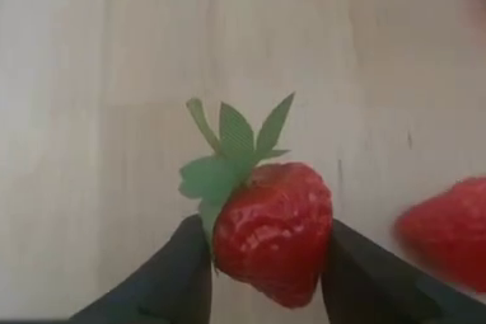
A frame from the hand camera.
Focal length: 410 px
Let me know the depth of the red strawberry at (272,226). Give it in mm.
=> The z-distance from the camera to the red strawberry at (272,226) is 89 mm.
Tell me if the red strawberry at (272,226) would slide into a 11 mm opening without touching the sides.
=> no
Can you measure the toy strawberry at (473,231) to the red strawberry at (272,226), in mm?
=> A string stretched from the toy strawberry at (473,231) to the red strawberry at (272,226) would measure 58 mm.
